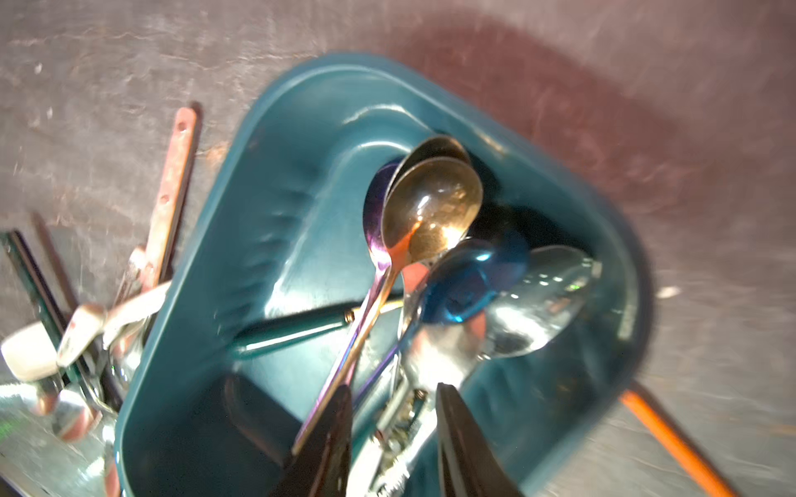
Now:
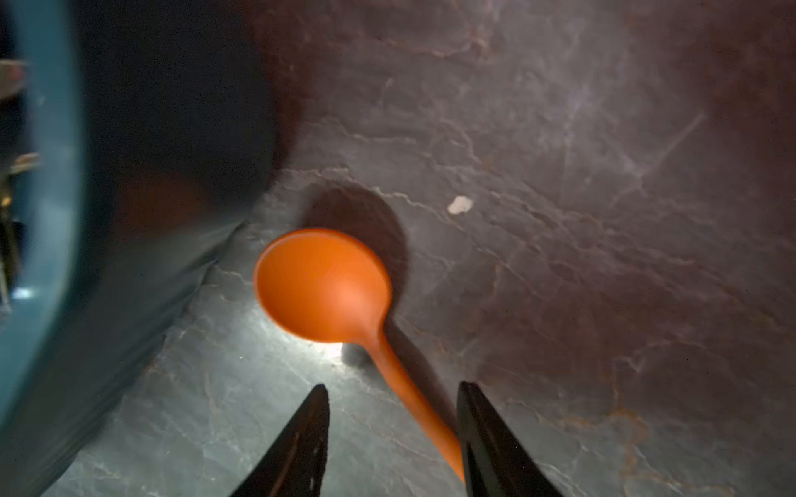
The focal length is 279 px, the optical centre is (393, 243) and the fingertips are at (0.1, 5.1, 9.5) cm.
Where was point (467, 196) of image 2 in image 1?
[672, 287]
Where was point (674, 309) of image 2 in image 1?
out of view
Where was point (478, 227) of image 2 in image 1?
[682, 304]
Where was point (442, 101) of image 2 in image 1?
[647, 235]
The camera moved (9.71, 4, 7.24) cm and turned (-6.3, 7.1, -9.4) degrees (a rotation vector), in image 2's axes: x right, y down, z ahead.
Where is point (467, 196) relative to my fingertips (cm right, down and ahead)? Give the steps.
Same point in image 1: (672, 287)
Lens distortion: small
With the camera's turn undone = (672, 287) rotated by (6.3, -7.1, 9.4) degrees = (599, 290)
Parallax in x = 599 - 467 = 132 px
Pixels from centre = 599 - 393 = 206 px
Depth = (focal length · move right - pixels from centre · move ahead) / parallax = (279 · 9.71 - 206 · 7.24) / 132 = (2709.09 - 1491.44) / 132 = 1217.65 / 132 = 9.2 cm
Right of the camera ≈ 2.4 cm
Down from the camera ≈ -1.4 cm
Offset = (right, down, depth) - fingertips = (2.4, -1.4, 9.2) - (0.1, 5.1, 9.5) = (2.3, -6.5, -0.3) cm
Between the fingers? no
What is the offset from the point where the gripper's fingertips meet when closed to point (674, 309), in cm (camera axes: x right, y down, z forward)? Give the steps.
Same point in image 1: out of view, so can't triangulate
Estimated depth ≈ 9.1 cm
Right of the camera ≈ 9.2 cm
Down from the camera ≈ 2.0 cm
Offset = (right, down, depth) - fingertips = (9.2, 2.0, 9.1) - (0.1, 5.1, 9.5) = (9.1, -3.1, -0.4) cm
Between the fingers? no
